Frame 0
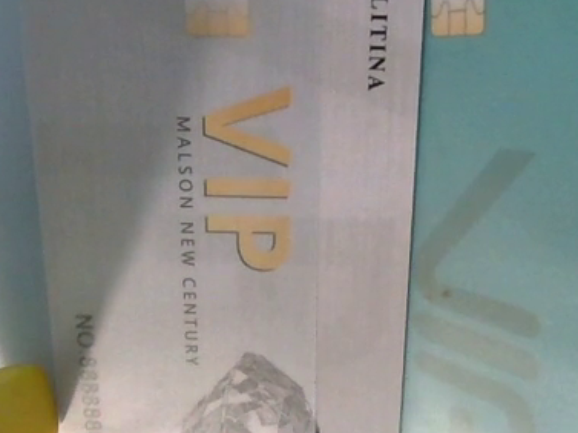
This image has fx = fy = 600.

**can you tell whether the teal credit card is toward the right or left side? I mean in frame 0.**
Right.

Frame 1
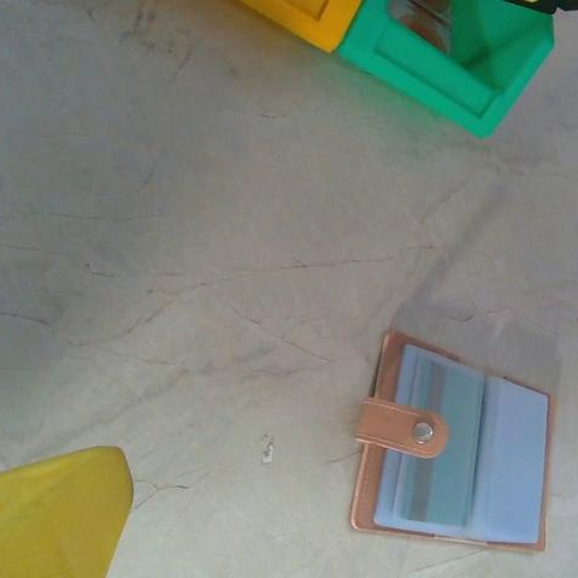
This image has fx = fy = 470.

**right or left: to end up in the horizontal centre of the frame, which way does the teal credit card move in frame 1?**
Left.

